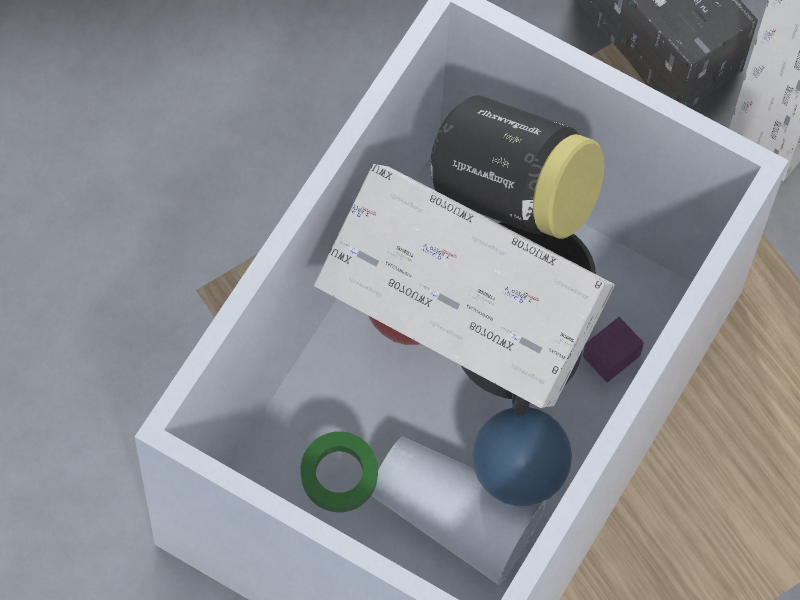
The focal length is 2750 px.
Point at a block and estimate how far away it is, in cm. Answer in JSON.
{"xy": [613, 349], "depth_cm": 194.1}
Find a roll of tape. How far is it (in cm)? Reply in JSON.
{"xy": [339, 445], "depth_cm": 185.9}
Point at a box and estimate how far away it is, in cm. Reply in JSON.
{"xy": [464, 285], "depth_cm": 176.0}
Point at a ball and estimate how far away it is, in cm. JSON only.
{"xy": [522, 457], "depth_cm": 181.2}
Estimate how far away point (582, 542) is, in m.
1.83
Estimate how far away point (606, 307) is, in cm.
198.1
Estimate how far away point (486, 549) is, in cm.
185.2
